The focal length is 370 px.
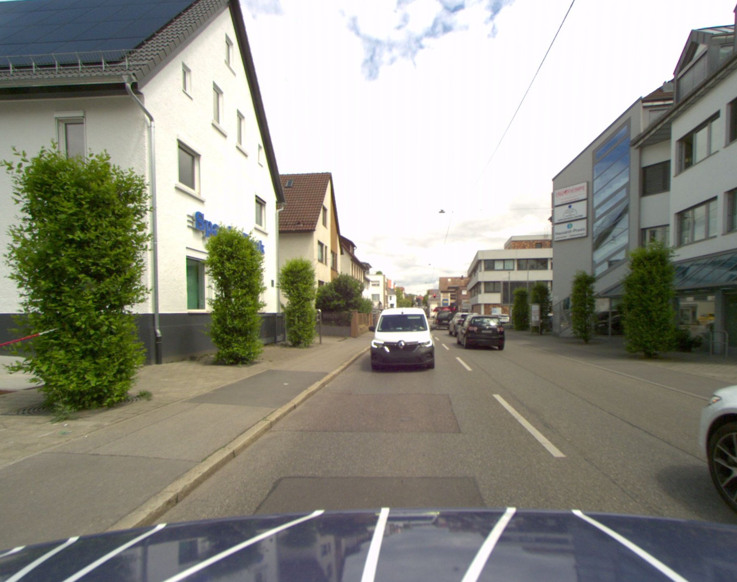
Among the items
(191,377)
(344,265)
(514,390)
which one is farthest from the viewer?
(344,265)

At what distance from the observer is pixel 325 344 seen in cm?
1924

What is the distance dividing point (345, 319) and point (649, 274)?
16.6 metres

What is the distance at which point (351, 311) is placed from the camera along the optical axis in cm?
2547

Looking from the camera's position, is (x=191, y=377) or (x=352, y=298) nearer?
(x=191, y=377)

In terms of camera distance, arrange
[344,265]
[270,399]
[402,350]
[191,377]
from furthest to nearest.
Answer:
[344,265] > [402,350] > [191,377] > [270,399]

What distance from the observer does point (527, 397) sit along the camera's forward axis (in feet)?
23.6

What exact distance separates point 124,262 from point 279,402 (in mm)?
3285

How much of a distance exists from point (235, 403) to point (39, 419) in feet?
8.58

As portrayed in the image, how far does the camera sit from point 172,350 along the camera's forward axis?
34.5ft

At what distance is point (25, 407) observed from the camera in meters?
6.04

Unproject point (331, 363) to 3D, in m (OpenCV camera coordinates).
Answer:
(-1.17, 2.33, 11.76)

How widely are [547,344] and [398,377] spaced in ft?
42.6

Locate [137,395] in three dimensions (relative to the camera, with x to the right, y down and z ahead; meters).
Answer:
(-4.29, 1.96, 6.99)

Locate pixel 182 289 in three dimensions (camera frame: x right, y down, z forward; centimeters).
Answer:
(-543, 0, 1123)

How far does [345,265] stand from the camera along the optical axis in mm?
40777

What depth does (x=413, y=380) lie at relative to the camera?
9235 millimetres

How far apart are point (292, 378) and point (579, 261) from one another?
19.5 meters

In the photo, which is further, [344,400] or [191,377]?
[191,377]

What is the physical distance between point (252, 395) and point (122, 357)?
2260 mm

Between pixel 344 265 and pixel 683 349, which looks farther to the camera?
pixel 344 265

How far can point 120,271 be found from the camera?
18.6 ft

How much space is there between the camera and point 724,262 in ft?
46.4
